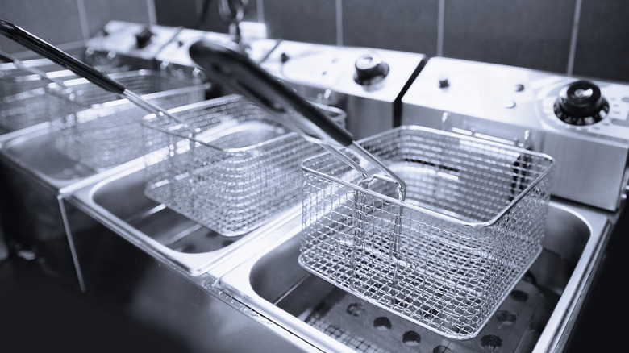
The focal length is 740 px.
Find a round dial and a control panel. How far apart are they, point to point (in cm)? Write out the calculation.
Round dial: at (581, 104), depth ≈ 79.6 cm
Control panel: at (347, 79), depth ≈ 96.5 cm
Offset in the image plane ≈ 24.8 cm
Depth offset = 96.5 − 79.6 = 16.9 cm
Distance = √(offset in the image plane² + depth offset²) = √(24.8² + 16.9²) = 30.0 cm
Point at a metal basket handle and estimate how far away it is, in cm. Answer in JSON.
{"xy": [285, 106], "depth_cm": 56.9}
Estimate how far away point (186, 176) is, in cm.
85.7
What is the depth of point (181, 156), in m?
0.860
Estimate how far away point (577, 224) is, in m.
0.805
